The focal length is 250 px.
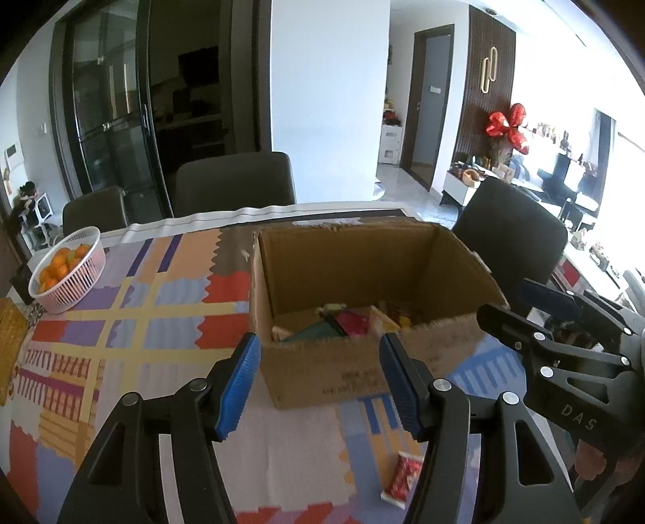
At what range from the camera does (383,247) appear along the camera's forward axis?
296 mm

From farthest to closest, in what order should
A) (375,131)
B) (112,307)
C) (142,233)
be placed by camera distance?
(375,131)
(142,233)
(112,307)

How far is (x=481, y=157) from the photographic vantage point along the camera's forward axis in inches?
78.06

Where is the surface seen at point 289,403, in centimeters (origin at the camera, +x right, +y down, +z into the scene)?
(-3.2, 13.9, 23.9)

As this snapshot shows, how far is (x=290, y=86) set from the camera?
3.140ft

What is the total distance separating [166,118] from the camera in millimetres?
2423

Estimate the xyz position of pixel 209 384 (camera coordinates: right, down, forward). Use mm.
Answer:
(-39, 39, 75)

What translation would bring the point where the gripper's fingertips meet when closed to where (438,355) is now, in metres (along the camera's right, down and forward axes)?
(0.115, 0.044, 0.080)

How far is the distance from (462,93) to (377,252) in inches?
97.70

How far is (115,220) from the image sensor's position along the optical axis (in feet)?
1.872

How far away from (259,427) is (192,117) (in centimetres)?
357.2

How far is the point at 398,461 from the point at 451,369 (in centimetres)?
12.8

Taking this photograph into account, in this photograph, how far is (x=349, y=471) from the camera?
203mm

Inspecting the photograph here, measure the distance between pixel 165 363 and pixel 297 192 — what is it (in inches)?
48.88

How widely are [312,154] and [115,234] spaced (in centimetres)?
104.0

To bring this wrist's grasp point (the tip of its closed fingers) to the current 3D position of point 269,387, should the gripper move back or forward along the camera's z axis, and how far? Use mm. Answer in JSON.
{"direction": "forward", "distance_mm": 70}

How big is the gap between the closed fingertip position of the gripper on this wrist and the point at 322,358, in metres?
0.049

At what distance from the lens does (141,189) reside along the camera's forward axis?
128.3 cm

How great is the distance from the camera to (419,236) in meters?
0.292

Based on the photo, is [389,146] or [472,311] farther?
[389,146]

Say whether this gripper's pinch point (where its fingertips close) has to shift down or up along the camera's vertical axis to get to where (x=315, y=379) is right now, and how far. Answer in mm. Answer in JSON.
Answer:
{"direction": "down", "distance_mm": 55}

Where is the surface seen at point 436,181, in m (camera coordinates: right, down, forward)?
(1.300, -1.027, 2.405)

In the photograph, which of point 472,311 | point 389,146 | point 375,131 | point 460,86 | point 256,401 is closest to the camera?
point 472,311

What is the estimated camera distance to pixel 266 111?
103.1 cm

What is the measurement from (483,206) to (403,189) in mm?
2154

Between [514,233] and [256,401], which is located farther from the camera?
[514,233]

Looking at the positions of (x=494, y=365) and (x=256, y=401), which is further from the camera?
(x=494, y=365)
